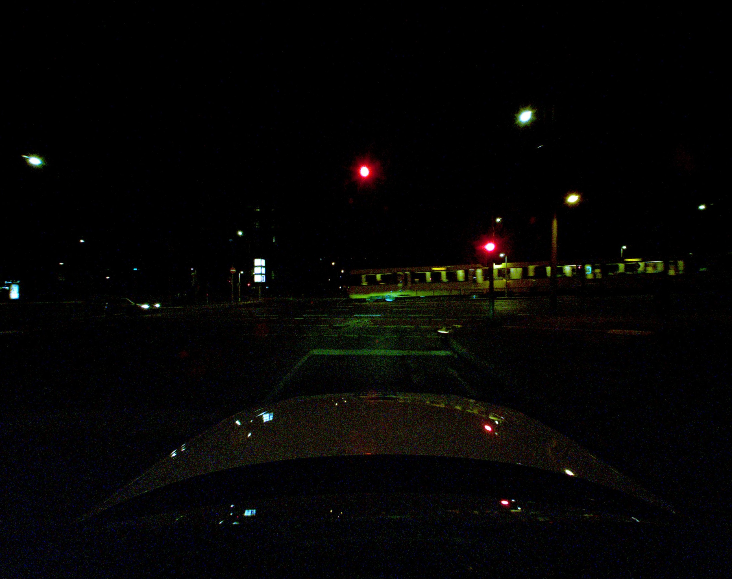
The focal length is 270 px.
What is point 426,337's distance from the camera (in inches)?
336

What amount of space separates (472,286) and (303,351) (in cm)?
2400

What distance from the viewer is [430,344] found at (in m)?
7.49

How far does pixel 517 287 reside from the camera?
2705 cm

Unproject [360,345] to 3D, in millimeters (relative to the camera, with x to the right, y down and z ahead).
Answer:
(-291, 1544, 7517)

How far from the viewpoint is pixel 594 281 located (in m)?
26.5

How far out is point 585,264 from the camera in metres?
26.6

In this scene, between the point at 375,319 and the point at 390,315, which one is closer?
the point at 375,319

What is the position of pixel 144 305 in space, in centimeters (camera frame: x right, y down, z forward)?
(-1847, 140, 2233)

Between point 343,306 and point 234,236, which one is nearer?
point 343,306

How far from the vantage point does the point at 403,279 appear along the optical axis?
28211 mm

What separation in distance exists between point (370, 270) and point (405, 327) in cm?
1814

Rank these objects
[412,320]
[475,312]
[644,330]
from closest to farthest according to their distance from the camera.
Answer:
[644,330] → [412,320] → [475,312]

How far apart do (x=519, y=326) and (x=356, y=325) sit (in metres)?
6.16

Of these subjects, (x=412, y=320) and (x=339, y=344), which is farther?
(x=412, y=320)

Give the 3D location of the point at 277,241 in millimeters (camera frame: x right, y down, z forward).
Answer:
(-22709, -10957, 66200)

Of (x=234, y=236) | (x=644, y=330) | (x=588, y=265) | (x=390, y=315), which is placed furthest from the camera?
(x=234, y=236)

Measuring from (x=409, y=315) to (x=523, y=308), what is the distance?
7.68m

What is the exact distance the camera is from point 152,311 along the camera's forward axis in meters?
22.7

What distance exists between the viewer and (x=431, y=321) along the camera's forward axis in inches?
495

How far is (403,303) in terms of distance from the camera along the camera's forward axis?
24161 millimetres

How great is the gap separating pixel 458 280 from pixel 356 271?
10.6m

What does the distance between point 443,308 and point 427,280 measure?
9.08 metres
